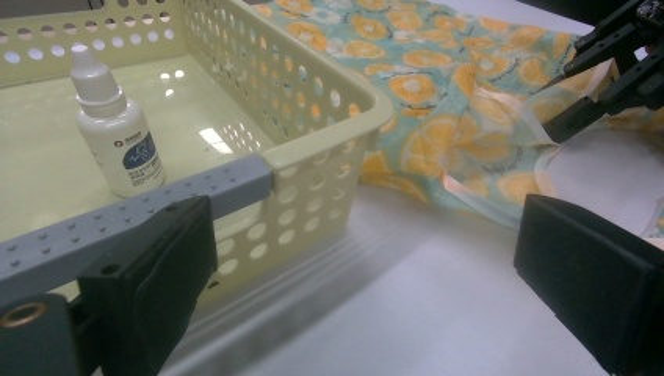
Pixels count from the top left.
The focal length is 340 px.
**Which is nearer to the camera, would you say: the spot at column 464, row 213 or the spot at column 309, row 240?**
spot at column 309, row 240

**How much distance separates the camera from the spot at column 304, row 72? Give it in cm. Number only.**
18.8

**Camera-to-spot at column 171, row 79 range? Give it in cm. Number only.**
30.4

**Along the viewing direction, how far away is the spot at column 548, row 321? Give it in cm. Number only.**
17.2

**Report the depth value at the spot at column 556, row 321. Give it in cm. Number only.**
17.2

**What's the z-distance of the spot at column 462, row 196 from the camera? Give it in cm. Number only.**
20.5

